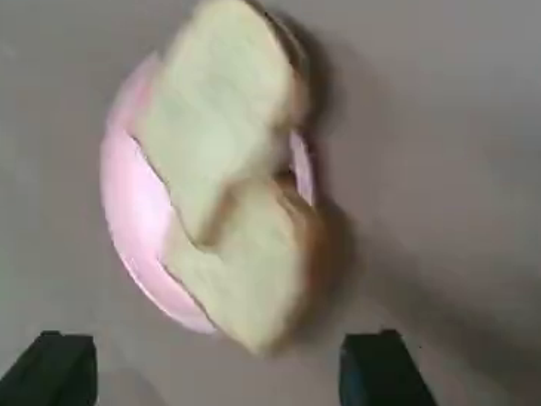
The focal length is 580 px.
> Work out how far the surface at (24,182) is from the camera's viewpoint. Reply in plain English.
0.601 metres, roughly.
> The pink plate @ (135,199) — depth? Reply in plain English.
That's 0.462 metres.
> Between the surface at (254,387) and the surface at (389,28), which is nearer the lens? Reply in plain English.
The surface at (389,28) is closer to the camera.
